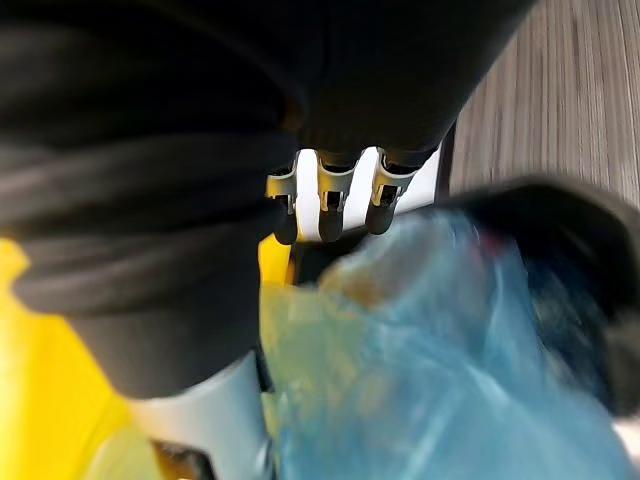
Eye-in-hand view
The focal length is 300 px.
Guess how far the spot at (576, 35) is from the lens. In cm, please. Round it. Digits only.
57
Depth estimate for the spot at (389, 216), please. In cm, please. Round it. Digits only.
16
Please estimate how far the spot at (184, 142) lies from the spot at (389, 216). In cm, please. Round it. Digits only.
13
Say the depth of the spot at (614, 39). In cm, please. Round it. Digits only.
52
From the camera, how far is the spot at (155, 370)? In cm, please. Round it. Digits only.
6
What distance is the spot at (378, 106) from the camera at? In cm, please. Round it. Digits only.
7
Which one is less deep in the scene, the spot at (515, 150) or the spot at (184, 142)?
spot at (184, 142)
